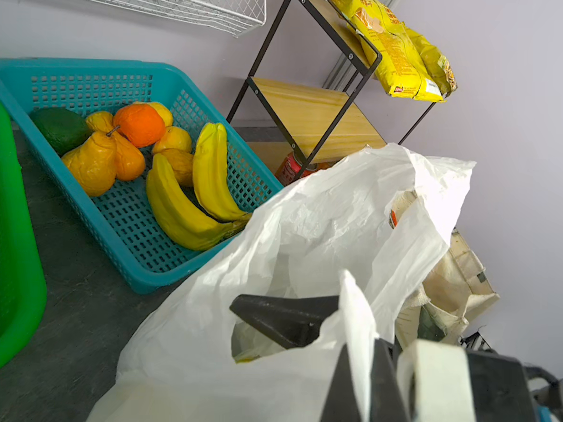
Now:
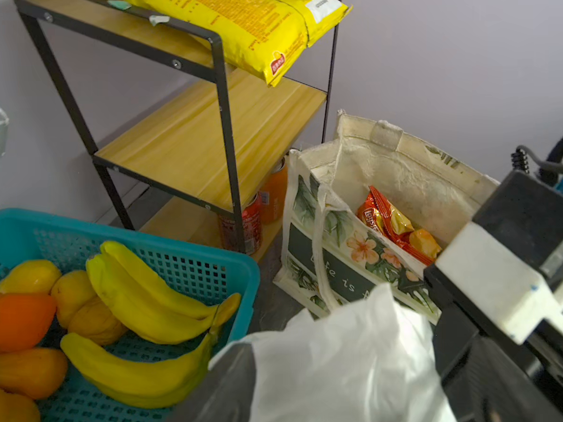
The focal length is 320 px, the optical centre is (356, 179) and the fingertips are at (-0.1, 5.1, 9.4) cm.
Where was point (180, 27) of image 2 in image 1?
[367, 41]
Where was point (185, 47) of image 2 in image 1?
[359, 53]
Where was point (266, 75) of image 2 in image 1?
[390, 89]
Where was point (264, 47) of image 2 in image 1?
[397, 77]
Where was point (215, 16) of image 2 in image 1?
[383, 49]
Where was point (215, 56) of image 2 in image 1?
[372, 65]
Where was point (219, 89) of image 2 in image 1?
[361, 82]
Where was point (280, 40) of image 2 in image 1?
[406, 81]
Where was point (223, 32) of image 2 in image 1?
[384, 57]
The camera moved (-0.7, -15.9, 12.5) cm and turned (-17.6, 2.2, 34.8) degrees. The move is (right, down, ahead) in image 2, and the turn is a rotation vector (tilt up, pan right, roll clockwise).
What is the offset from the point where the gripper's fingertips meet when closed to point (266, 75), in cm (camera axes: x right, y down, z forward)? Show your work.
Same point in image 1: (390, 89)
Lens distortion: small
Without the rotation = (390, 89) rotated by (17.6, -2.2, -34.8) degrees = (284, -25)
Shift in y = -25 - 75 = -100 px
Pixels from centre = -25 - 179 = -204 px
Depth = (focal length * move down - pixels from centre * move ahead) / shift = (320 * (-15.9) - (-204) * 12.5) / (-100) = (-5088 - (-2550)) / (-100) = -2538 / (-100) = 25.4 cm
Right of the camera: about -7.1 cm
Down from the camera: about -7.7 cm
Offset = (right, down, depth) - fingertips = (-7.1, -7.7, 25.4) - (-0.1, 5.1, 9.4) = (-7.0, -12.8, 16.0) cm
Between the fingers? no
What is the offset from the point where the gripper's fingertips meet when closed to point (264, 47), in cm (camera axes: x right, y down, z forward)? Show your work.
Same point in image 1: (397, 77)
Lens distortion: small
Without the rotation = (397, 77) rotated by (17.6, -2.2, -34.8) degrees = (282, -44)
Shift in y = -44 - 47 = -91 px
Pixels from centre = -44 - 179 = -223 px
Depth = (focal length * move down - pixels from centre * move ahead) / shift = (320 * (-15.9) - (-223) * 12.5) / (-91) = (-5088 - (-2787.5)) / (-91) = -2300.5 / (-91) = 25.3 cm
Right of the camera: about -7.3 cm
Down from the camera: about -9.7 cm
Offset = (right, down, depth) - fingertips = (-7.3, -9.7, 25.3) - (-0.1, 5.1, 9.4) = (-7.2, -14.8, 15.9) cm
Between the fingers? no
